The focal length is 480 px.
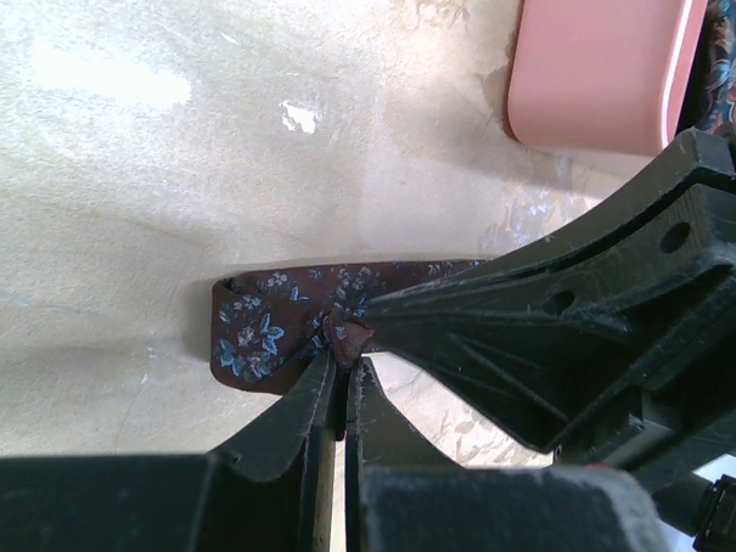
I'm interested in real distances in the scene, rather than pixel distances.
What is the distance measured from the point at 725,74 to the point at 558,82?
7.7 cm

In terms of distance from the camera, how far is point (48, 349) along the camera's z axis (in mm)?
146

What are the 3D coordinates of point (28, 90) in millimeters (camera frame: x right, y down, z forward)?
(-93, -51, 130)

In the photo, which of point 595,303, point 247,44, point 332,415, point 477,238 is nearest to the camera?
point 332,415

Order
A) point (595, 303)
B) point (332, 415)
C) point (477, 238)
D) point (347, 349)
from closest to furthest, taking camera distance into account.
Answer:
point (332, 415), point (595, 303), point (347, 349), point (477, 238)

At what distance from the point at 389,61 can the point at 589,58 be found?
9.0cm

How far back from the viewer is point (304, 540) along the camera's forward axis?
2.31 inches

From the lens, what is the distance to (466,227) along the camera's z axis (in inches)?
10.11

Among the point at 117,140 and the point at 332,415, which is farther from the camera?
the point at 117,140

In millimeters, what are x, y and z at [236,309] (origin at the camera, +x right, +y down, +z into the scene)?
(-46, 12, 166)

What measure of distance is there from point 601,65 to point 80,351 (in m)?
0.23

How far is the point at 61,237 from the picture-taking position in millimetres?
142

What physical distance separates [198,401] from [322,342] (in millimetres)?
62

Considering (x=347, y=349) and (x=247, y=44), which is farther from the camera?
(x=247, y=44)

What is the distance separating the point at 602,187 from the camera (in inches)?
13.45

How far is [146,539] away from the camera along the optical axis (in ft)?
0.10

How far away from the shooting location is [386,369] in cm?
24.3

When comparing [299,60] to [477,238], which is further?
[477,238]

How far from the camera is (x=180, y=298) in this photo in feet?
0.55

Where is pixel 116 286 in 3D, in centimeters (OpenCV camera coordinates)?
(-8.2, 0.3, 15.4)

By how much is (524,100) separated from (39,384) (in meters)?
0.24

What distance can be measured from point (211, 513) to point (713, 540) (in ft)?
1.93

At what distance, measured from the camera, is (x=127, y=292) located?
15.7 centimetres
